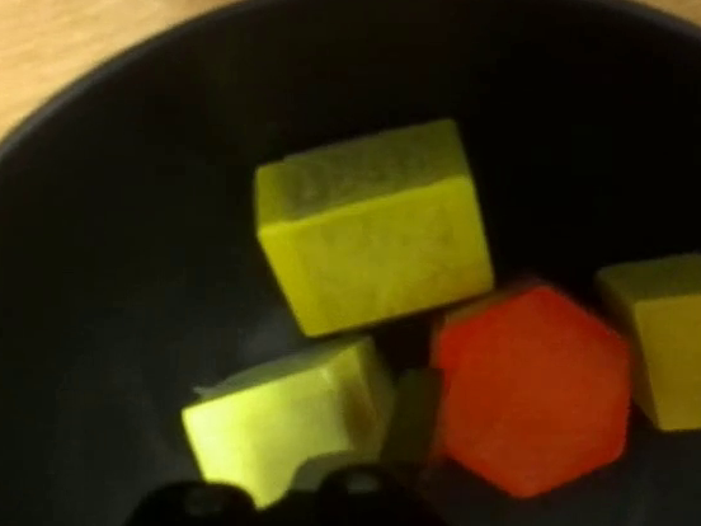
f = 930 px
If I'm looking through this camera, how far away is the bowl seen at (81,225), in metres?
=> Roughly 0.155 metres.
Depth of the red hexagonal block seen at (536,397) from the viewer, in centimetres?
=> It's roughly 15.9 centimetres from the lens.
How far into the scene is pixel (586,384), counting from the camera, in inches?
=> Pixel (586,384) sits about 6.3 inches away.
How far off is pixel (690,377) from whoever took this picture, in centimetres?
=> 15.7 centimetres.
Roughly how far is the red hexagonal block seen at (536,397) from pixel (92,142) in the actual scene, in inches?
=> They're about 3.2 inches apart.
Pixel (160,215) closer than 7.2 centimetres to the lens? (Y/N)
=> N.
